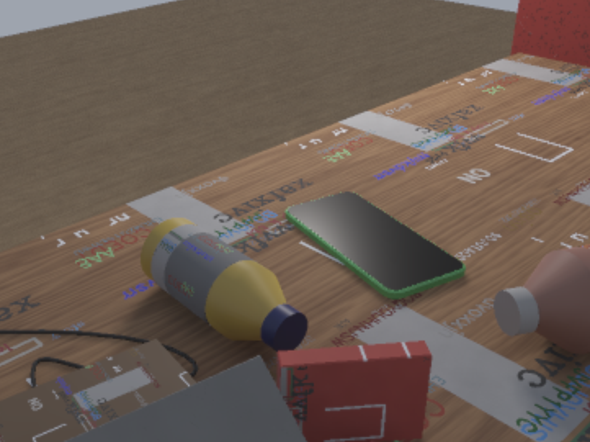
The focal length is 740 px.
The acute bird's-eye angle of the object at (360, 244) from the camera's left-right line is 58°.
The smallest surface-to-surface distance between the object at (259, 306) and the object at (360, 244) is 0.09 m.
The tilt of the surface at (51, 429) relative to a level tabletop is 0°.
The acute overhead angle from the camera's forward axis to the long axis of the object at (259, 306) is 43°.
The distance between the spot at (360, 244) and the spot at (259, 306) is 0.16 m.
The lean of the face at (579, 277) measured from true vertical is 47°.
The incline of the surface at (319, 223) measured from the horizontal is 1°.
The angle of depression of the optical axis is 28°.
